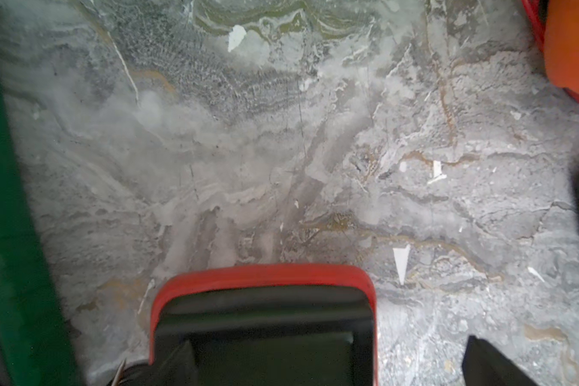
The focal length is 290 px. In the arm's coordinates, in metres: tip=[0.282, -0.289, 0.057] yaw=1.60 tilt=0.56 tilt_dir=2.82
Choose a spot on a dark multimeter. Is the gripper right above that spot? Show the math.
Dark multimeter: at (2, 381)
Going straight down, the gripper lands at: (324, 341)
Error right in the image: about -0.107 m
Error up in the image: about -0.010 m
Image right, in the arm's axes = (cos(yaw), sin(yaw)) = (cos(1.60), sin(1.60)) = (-0.029, 1.000)
Image up, in the arm's axes = (-sin(yaw), cos(yaw)) = (-1.000, -0.029)
Move = error right * image right + error up * image up = -0.107 * (-0.029, 1.000) + (-0.010) * (-1.000, -0.029) = (0.013, -0.107) m
Goal = tip + move = (0.282, -0.289) + (0.013, -0.107) = (0.295, -0.396) m
Distance to move = sqrt(0.013^2 + (-0.107)^2) = 0.108 m
Lined up (within 0.02 m)? 0.108 >= 0.02, so no
